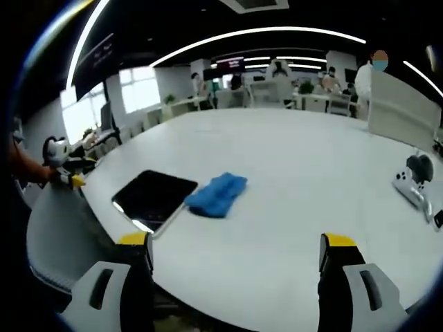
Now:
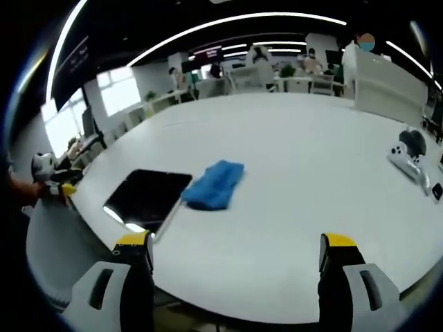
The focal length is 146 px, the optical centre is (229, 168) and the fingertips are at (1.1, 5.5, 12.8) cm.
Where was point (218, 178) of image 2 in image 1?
[221, 189]
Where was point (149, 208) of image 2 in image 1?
[154, 208]
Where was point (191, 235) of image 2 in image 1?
[189, 237]
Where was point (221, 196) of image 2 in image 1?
[221, 206]
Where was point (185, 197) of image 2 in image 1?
[188, 202]
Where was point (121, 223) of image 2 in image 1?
[127, 218]
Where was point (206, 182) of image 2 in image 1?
[209, 191]
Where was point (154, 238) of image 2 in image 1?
[155, 235]
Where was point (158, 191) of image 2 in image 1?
[164, 192]
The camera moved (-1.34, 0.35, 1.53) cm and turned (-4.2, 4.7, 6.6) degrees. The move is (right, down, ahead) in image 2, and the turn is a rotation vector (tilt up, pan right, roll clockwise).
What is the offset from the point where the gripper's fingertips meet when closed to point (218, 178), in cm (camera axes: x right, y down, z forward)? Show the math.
Match in image 1: (221, 189)
Lens distortion: small
Corrected for the turn = (221, 189) rotated by (4.2, -4.7, -6.6) degrees = (211, 180)
Disparity in x = 211 - 218 = -7 px, too small to triangulate
Depth ~ 25.1 cm
Right of the camera = (x - centre x) * depth / focal length = (218 - 229) * 25.1 / 146 = -1.9 cm
Down from the camera = (y - centre y) * depth / focal length = (178 - 168) * 25.1 / 146 = 1.7 cm
Offset = (right, down, depth) - fingertips = (-1.9, 1.7, 25.1) - (1.1, 5.5, 12.8) = (-3.0, -3.8, 12.3) cm
Between the fingers? no
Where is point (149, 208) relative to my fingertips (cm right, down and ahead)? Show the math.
Match in image 1: (154, 208)
Lens distortion: too large to triangulate
Depth ~ 24.0 cm
Right of the camera ~ -15.0 cm
Down from the camera ~ 7.6 cm
Offset = (right, down, depth) - fingertips = (-15.0, 7.6, 24.0) - (1.1, 5.5, 12.8) = (-16.1, 2.1, 11.2) cm
Between the fingers? no
